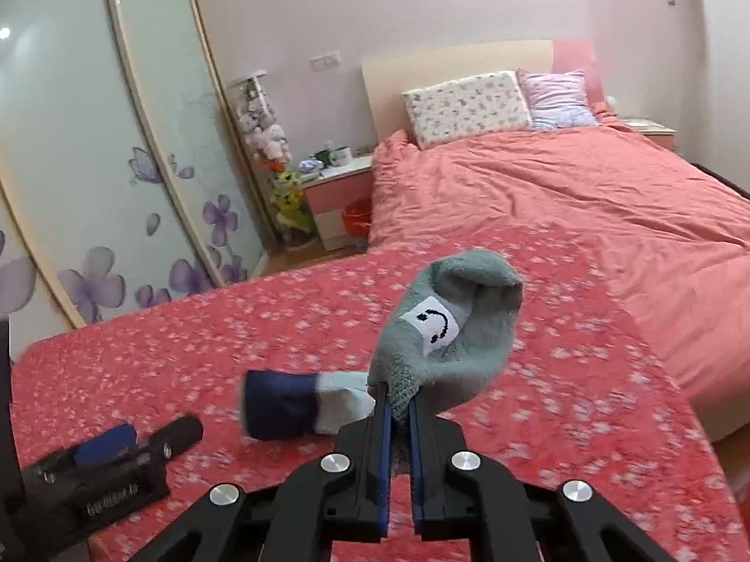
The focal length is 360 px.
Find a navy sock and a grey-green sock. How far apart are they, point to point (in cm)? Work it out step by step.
Navy sock: pixel (297, 402), depth ≈ 22.6 cm
Grey-green sock: pixel (448, 332), depth ≈ 13.7 cm
Gap across the image ≈ 10.3 cm
Depth gap = 22.6 − 13.7 = 8.9 cm
Distance = √(gap across the image² + depth gap²) = √(10.3² + 8.9²) = 13.6 cm
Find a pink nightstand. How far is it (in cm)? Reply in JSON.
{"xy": [338, 199], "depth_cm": 192.2}
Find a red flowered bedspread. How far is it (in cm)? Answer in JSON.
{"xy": [181, 344], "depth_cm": 37.7}
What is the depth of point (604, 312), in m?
0.273
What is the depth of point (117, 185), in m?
1.005
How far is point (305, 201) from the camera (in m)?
2.114
